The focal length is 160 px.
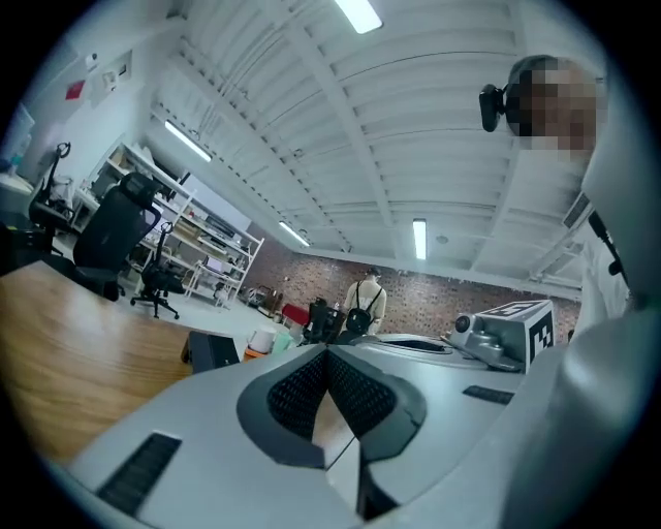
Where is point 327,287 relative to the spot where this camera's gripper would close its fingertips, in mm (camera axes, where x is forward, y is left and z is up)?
(4068, 106, -701)

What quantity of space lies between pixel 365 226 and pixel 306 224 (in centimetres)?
177.1

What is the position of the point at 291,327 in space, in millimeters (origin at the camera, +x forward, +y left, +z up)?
(3732, 1013, -1713)

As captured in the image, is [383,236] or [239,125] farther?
[383,236]

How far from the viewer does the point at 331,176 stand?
92.15 inches

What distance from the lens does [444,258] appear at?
10.017ft

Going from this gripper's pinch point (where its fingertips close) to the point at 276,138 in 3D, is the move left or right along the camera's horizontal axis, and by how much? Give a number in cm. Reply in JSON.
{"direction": "left", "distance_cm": 83.6}

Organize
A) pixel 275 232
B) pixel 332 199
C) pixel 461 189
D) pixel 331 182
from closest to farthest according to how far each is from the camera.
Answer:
1. pixel 461 189
2. pixel 331 182
3. pixel 332 199
4. pixel 275 232

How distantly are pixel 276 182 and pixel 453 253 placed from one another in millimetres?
3959

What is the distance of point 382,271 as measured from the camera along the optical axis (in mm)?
3682

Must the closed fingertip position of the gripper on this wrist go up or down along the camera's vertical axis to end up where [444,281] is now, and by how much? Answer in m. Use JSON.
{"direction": "down", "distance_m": 0.408}

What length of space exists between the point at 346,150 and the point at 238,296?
5.362 m

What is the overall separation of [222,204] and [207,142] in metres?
2.744

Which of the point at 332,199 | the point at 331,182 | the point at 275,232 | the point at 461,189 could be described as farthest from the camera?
the point at 275,232

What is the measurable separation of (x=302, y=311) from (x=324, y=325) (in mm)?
596

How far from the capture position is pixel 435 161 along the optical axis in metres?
1.463

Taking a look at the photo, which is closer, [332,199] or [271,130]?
[271,130]

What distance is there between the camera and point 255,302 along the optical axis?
4.649m

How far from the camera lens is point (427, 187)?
72.36 inches

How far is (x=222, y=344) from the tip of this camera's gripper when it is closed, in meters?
0.395

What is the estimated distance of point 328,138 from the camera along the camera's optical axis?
1.725 m

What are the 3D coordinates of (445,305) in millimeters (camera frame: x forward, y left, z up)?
(2665, -2292, -914)

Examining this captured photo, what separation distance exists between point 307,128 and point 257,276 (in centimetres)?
549.9

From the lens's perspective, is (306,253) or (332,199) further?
(306,253)

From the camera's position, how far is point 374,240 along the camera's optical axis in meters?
3.641

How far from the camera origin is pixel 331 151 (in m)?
1.899

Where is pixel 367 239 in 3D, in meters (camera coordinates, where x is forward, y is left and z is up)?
(3.721, -0.867, 0.507)
